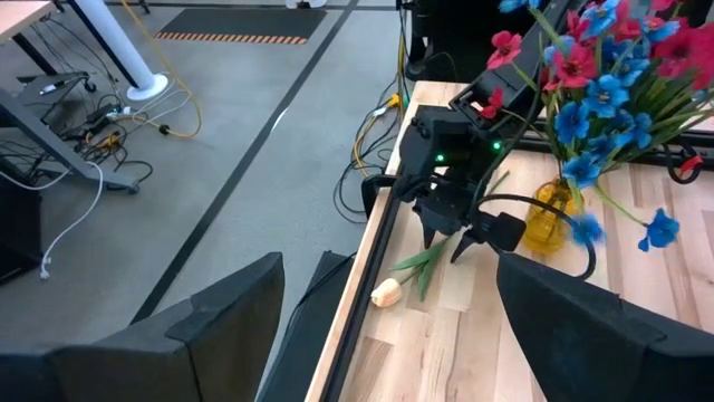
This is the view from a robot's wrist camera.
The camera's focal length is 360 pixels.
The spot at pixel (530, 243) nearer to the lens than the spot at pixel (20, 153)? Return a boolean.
True
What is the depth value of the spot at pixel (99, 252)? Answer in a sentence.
Along the camera's viewing axis, the spot at pixel (99, 252) is 5.8 feet out.
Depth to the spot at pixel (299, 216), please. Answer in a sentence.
Along the camera's viewing axis, the spot at pixel (299, 216) is 5.6 feet out.
